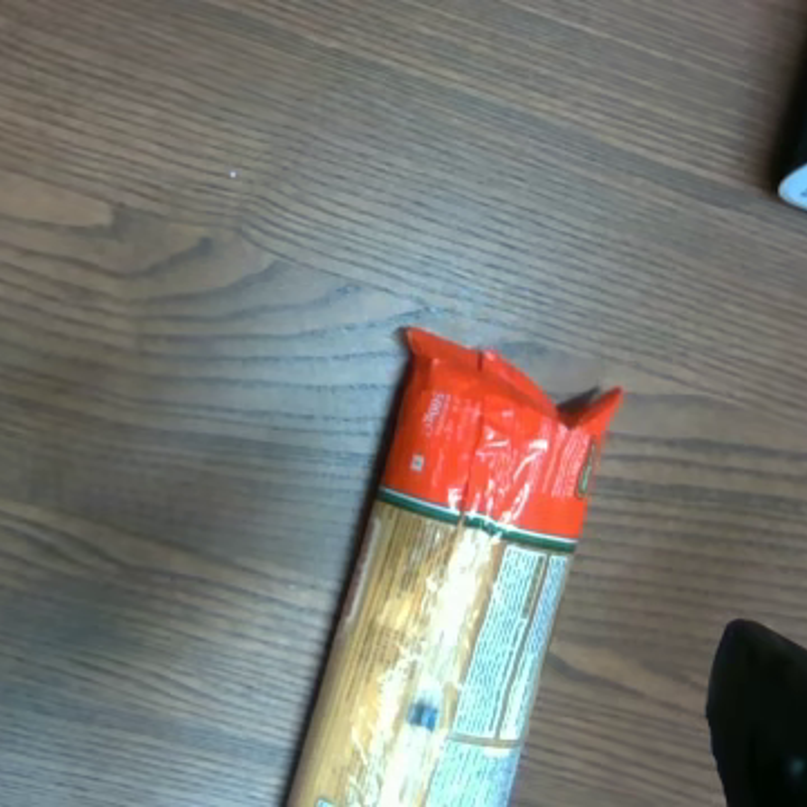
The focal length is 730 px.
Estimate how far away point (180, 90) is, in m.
0.292
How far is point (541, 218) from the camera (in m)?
0.313
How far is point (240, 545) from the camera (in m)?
0.298
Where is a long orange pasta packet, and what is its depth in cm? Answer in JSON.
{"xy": [415, 736], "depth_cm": 27.4}
